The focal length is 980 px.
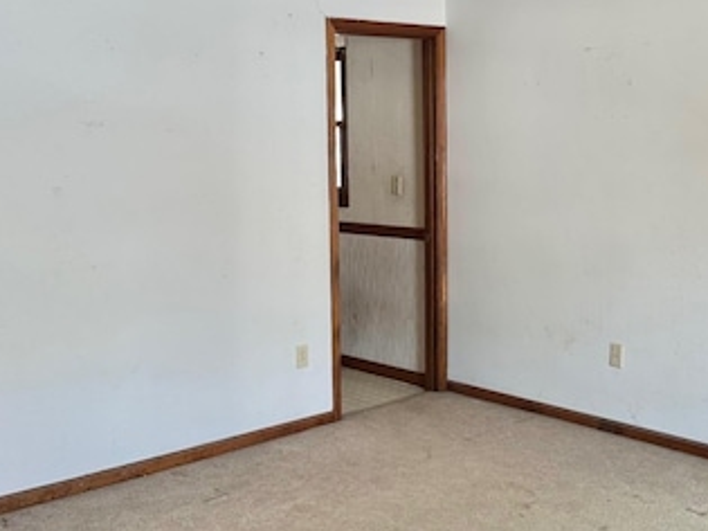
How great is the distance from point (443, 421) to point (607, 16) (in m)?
2.07

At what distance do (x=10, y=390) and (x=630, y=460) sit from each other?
2537mm

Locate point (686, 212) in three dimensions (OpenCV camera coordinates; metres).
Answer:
(1.43, -0.23, 4.11)

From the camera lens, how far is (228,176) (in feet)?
14.3

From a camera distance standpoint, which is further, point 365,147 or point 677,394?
point 365,147

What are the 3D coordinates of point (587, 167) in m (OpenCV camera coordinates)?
(1.10, -0.46, 4.51)

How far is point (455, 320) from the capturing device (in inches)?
208

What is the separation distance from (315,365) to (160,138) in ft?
4.42

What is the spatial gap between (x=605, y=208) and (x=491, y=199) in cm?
71

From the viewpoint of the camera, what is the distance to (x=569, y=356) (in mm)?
4698

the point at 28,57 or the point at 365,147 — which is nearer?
the point at 28,57

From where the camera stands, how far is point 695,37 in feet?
13.1

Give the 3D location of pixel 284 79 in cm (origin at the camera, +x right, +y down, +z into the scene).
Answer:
(-31, -85, 448)

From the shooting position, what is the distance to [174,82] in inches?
163

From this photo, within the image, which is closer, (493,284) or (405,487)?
(405,487)

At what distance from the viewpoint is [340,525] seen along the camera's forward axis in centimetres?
357

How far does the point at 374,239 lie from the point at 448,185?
720 mm

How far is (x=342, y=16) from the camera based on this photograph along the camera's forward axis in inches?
183

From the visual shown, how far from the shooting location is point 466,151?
5.09 meters

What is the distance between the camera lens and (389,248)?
566 centimetres

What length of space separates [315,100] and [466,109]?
89cm
